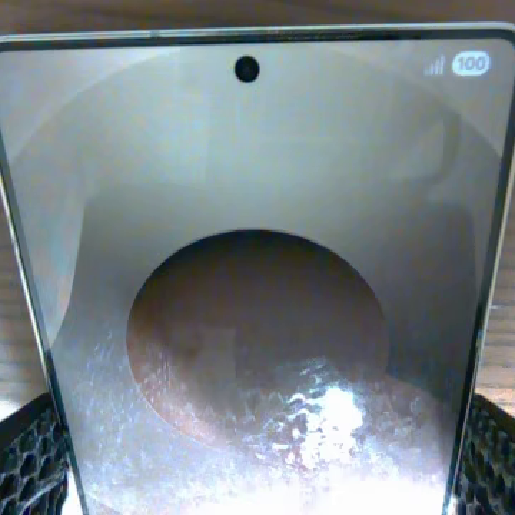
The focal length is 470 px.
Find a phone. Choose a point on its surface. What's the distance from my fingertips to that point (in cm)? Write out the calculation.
Where the fingertips would meet: at (259, 423), depth: about 9.5 cm
Phone: at (255, 173), depth: about 7.2 cm
Ahead = object depth - fingertip depth = 7.2 - 9.5 = -2.3 cm
Right of the fingertips: about 0.0 cm
Down from the fingertips: about -4.7 cm
Distance = sqrt(ahead^2 + right^2 + down^2) = sqrt((-2.3)^2 + 0.0^2 + (-4.7)^2) = 5.2 cm
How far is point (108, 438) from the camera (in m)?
0.09
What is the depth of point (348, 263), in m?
0.08
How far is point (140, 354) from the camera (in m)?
0.08
